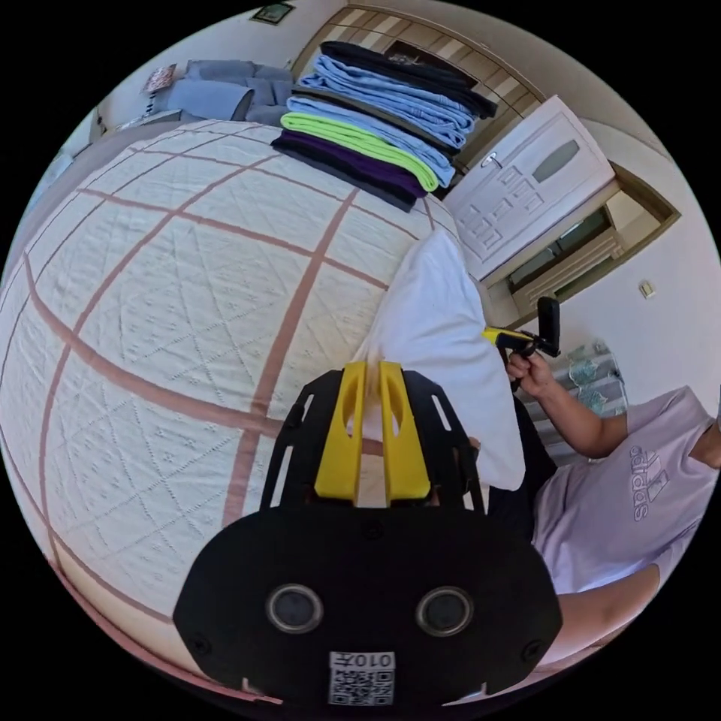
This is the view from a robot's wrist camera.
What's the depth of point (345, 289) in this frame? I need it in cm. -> 19.2 centimeters.
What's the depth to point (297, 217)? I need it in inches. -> 8.0 inches.
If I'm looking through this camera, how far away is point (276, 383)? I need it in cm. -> 13.3 centimeters.
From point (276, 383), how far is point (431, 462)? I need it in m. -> 0.107 meters.
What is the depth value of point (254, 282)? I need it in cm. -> 15.1 centimeters.
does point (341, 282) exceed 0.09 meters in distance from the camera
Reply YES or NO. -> YES.
